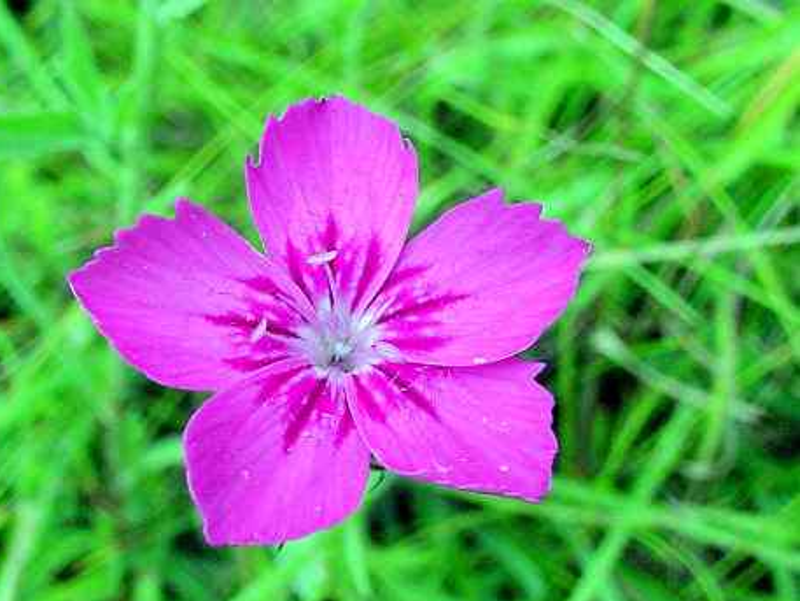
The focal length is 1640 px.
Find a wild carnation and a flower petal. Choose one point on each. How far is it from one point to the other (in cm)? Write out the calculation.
Wild carnation: pixel (340, 328), depth ~ 9.8 cm
Flower petal: pixel (189, 300), depth ~ 9.1 cm
Gap in the image plane ~ 0.9 cm
Depth gap = 9.8 - 9.1 = 0.7 cm
Distance = sqrt(gap in the image plane**2 + depth gap**2) = sqrt(0.9**2 + 0.7**2) = 1.1 cm
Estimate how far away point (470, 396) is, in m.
0.091
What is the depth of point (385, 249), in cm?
9.5
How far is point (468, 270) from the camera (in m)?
0.094
